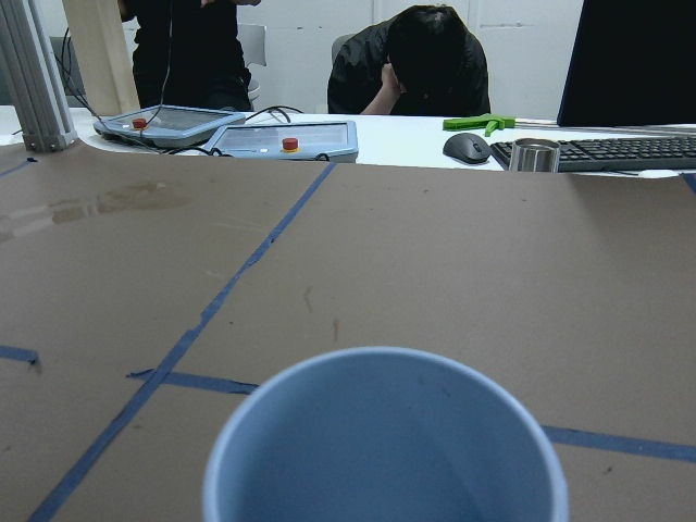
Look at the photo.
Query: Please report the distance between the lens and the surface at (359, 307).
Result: Looking through the camera, the surface at (359, 307) is about 353 millimeters away.
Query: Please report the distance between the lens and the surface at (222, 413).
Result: Looking through the camera, the surface at (222, 413) is about 268 millimeters away.
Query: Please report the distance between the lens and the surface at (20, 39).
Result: Looking through the camera, the surface at (20, 39) is about 618 millimeters away.
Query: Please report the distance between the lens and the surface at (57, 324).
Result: Looking through the camera, the surface at (57, 324) is about 343 millimeters away.
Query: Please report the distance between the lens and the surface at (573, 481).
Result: Looking through the camera, the surface at (573, 481) is about 227 millimeters away.
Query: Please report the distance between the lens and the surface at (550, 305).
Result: Looking through the camera, the surface at (550, 305) is about 351 millimeters away.
